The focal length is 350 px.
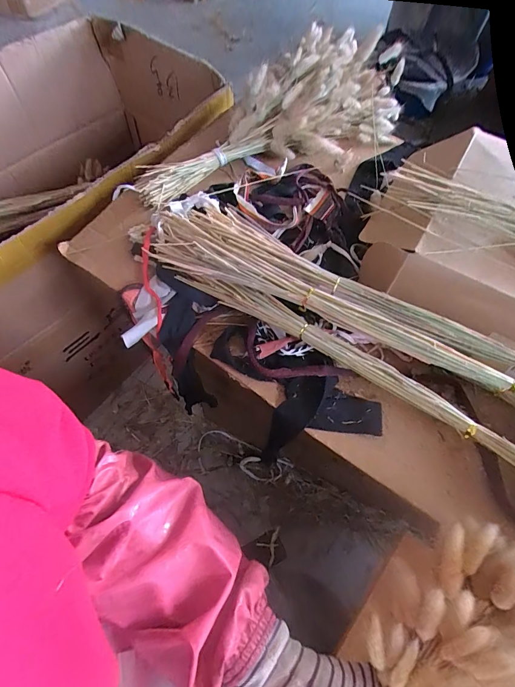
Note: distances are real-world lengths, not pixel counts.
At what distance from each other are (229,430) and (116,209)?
59.2 centimetres

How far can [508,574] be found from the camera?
24.5 centimetres

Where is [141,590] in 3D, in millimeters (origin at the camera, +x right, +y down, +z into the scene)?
(-82, 175, 247)

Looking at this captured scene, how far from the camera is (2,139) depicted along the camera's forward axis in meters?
0.853

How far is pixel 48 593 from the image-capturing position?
0.509 feet

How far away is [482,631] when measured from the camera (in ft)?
0.762

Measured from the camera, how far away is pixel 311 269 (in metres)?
0.370

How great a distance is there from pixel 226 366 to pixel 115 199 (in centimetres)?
29.9

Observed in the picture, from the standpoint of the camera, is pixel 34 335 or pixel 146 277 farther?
pixel 34 335

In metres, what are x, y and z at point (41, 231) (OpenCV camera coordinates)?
(-0.306, -0.158, 0.494)

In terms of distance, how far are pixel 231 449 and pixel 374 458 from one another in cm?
57.6

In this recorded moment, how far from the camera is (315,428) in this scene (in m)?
0.362

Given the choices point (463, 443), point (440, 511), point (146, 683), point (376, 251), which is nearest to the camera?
point (146, 683)

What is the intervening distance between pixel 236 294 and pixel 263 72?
32.3 centimetres

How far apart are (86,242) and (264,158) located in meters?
0.279

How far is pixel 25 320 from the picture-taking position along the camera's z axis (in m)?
0.571

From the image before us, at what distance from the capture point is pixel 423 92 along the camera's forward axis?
105.2 centimetres

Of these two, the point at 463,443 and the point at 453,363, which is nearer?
the point at 453,363

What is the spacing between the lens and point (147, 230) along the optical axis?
0.444 m

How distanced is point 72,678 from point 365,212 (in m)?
0.480

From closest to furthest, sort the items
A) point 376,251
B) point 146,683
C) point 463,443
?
point 146,683, point 463,443, point 376,251

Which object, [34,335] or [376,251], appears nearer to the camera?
[376,251]

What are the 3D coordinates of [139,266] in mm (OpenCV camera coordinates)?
(-147, -96, 435)
